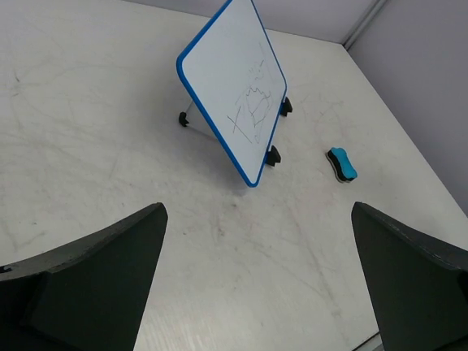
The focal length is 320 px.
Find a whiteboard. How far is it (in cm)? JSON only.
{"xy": [228, 68], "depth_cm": 44.8}
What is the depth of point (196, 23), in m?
0.678
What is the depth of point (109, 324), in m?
0.095
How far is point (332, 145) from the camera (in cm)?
66.5
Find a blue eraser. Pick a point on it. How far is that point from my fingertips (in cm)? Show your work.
Where the fingertips would meet: pixel (259, 210), depth ≈ 14.9 cm
Blue eraser: pixel (345, 172), depth ≈ 60.0 cm
Ahead = object depth − fingertip depth = 60.0 − 14.9 = 45.1 cm
Right of the fingertips ≈ 15.7 cm
Down from the fingertips ≈ -1.8 cm
Straight-line distance = √(ahead² + right² + down²) = √(45.1² + 15.7² + (-1.8)²) = 47.8 cm
